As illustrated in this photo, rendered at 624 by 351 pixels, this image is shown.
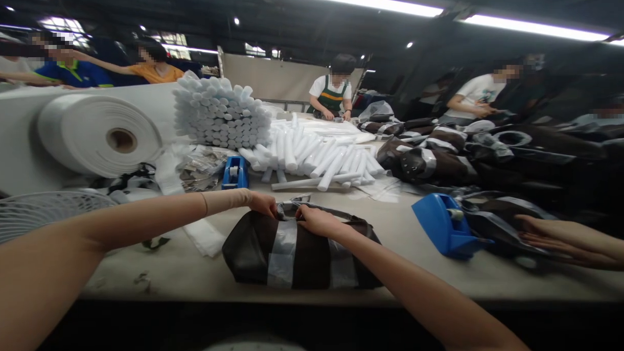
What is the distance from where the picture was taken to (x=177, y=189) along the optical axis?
0.401 metres

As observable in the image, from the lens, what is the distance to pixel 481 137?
0.804 m

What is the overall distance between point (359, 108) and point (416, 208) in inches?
321.05

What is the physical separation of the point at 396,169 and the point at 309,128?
756 millimetres

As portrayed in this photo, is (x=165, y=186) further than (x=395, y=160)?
No

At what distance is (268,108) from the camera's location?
129.8 centimetres

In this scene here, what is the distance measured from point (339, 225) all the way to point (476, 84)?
2537mm

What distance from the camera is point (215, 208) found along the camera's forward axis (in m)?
0.271

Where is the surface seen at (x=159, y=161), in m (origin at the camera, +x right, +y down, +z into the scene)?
(-0.487, -0.061, 0.461)

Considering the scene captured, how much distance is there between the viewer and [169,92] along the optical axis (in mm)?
476

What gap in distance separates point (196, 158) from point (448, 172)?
0.953 m

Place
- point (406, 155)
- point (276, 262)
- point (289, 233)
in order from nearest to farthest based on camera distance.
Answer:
1. point (276, 262)
2. point (289, 233)
3. point (406, 155)

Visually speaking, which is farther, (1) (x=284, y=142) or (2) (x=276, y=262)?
(1) (x=284, y=142)

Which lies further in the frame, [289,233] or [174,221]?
[289,233]

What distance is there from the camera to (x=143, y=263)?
0.280 metres

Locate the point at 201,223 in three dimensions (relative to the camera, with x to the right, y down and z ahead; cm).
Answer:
(-28.6, 16.7, 39.0)

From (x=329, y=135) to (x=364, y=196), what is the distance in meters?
0.699

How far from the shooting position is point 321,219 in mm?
339

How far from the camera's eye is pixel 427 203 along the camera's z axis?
591mm

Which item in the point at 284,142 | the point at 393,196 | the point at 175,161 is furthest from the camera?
the point at 393,196

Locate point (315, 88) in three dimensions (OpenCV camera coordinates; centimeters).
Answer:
(2.3, -109.9, 156.7)

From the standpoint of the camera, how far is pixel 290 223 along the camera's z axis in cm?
38.1

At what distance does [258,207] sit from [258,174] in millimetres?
284
